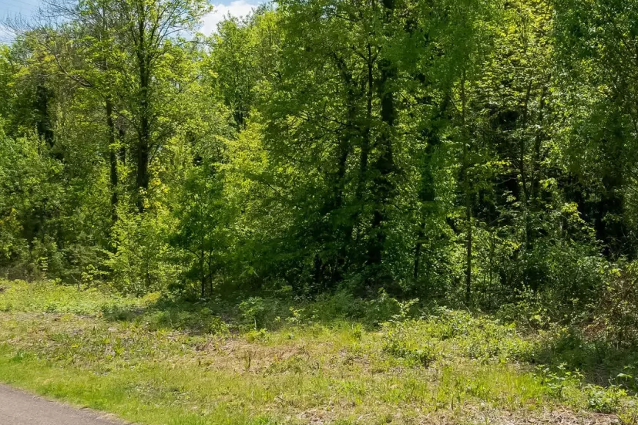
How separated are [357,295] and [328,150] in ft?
14.7

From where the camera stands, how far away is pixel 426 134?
18.4m

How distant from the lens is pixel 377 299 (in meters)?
16.3

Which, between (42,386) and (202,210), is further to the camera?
(202,210)

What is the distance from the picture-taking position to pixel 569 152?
12.9 metres

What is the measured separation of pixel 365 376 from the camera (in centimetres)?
1015

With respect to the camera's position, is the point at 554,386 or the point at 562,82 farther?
the point at 562,82

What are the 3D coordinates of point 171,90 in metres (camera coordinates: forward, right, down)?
(27.52, -6.06, -5.12)

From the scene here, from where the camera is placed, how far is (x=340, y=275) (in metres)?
19.2

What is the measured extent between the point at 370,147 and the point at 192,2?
42.1ft

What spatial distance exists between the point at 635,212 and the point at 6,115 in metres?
35.4

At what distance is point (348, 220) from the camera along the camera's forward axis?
18.5m

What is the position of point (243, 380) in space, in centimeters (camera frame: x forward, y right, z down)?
(1012, -110, 253)

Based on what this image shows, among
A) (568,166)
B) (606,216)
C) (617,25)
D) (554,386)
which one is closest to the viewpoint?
(554,386)

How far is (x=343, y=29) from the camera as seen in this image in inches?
712

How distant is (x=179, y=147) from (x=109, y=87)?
4253 millimetres

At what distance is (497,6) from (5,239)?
23.8 metres

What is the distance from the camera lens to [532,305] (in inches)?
560

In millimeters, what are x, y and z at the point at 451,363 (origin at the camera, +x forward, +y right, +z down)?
(10733, 2218, 2490)

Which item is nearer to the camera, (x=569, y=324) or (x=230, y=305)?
(x=569, y=324)

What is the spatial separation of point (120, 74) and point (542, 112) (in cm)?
1731

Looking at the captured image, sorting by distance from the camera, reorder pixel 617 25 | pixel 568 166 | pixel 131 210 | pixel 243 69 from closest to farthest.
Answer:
pixel 617 25
pixel 568 166
pixel 131 210
pixel 243 69

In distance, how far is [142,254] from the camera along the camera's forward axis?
77.4 feet
